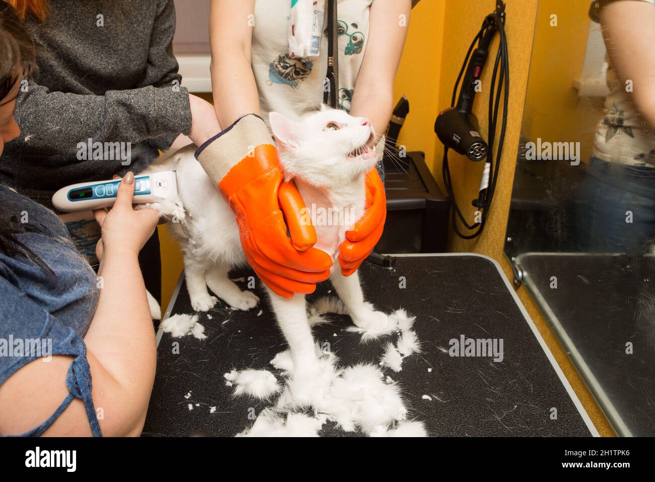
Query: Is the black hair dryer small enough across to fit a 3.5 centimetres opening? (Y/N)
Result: N
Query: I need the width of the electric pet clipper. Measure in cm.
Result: 3.6
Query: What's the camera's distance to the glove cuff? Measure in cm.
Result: 79.7
